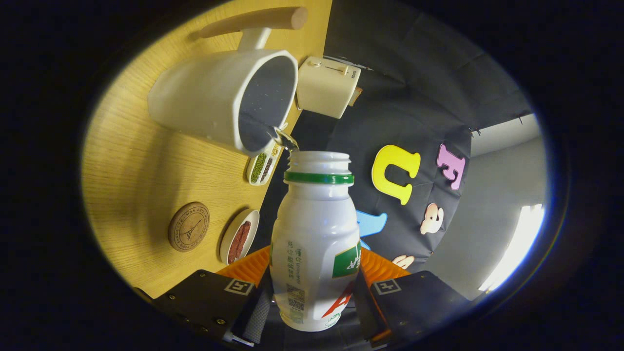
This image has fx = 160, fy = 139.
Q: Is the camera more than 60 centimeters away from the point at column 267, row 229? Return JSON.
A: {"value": true}
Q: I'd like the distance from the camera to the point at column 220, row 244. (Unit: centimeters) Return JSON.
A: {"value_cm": 25.8}
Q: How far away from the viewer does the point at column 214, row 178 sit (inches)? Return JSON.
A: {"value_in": 8.3}
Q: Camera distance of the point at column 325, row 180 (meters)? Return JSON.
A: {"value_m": 0.079}
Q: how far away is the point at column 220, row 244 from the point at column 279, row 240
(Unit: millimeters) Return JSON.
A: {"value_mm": 267}
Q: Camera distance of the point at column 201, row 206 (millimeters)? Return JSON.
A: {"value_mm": 175}
